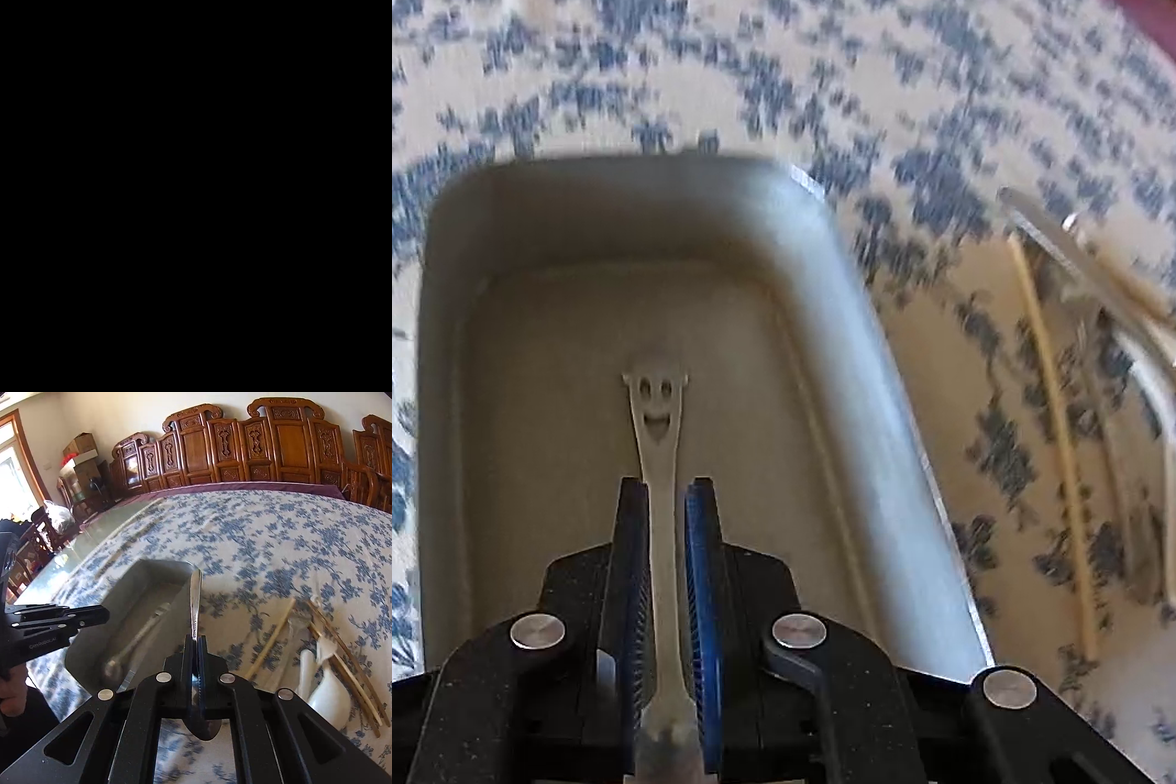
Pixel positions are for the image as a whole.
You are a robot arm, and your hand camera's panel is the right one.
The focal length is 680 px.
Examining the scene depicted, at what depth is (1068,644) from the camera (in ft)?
0.692

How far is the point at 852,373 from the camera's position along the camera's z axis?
0.663 ft

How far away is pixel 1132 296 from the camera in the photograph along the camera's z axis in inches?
12.51

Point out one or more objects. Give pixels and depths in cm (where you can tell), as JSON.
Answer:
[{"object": "grey metal tray", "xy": [448, 376]}, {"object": "smiley-face handle", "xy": [654, 418], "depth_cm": 21.0}]

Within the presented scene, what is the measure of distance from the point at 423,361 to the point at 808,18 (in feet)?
1.116

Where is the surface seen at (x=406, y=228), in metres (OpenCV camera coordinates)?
(-0.143, -0.061, 0.223)

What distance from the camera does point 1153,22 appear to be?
902 mm

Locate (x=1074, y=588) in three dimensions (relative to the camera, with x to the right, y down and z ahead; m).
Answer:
(0.107, 0.071, 0.223)

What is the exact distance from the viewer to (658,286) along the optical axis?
0.775 feet

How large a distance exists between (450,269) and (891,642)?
0.566 ft

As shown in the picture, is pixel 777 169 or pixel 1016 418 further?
pixel 1016 418

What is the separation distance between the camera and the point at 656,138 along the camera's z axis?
0.927ft

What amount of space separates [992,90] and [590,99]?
0.255 metres

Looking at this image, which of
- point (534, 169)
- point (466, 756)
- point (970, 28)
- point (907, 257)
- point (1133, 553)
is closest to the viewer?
point (466, 756)

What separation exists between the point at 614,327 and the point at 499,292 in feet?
0.139

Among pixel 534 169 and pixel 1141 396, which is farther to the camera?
pixel 1141 396

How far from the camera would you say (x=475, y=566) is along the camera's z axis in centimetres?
17.1

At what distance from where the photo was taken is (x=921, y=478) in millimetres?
168
